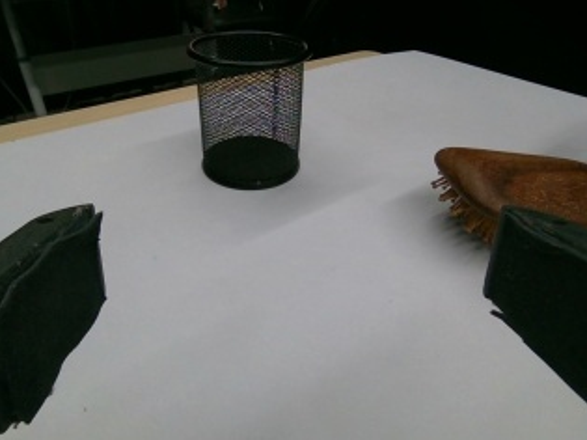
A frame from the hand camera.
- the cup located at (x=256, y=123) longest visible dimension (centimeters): 12.7
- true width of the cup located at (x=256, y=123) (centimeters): 7.4
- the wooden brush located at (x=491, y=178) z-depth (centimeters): 24.4
